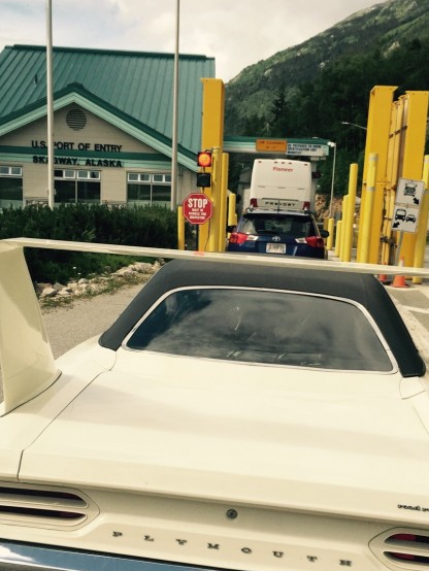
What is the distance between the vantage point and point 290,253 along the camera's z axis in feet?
49.7

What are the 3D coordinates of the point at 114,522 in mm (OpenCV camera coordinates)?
(-325, 773, 2222)

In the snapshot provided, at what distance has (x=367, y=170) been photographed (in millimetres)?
16915

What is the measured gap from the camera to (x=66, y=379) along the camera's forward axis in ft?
9.74

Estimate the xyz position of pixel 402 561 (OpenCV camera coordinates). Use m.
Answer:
(0.59, 0.87, 2.14)

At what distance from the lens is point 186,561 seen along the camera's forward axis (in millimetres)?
2169

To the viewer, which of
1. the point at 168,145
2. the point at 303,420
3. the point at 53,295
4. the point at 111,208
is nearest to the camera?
the point at 303,420

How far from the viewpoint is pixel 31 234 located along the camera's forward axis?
14.5 m

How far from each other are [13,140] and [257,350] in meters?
34.1

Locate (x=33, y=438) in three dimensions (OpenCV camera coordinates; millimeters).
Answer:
(-620, 524, 2343)

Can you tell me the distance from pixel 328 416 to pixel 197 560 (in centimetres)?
78

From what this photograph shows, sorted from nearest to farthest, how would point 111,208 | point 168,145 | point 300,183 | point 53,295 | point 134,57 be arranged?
point 53,295 → point 111,208 → point 300,183 → point 168,145 → point 134,57

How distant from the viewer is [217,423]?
2.51 metres

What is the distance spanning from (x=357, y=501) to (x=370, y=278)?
1778 millimetres

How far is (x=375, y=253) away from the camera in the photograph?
17.3 meters

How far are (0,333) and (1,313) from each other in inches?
3.0

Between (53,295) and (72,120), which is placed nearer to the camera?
(53,295)

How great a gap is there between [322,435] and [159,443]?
59 centimetres

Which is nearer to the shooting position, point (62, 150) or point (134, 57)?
point (62, 150)

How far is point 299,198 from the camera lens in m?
27.4

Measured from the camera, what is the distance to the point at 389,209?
17.9 meters

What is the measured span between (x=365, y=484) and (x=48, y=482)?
1010 mm
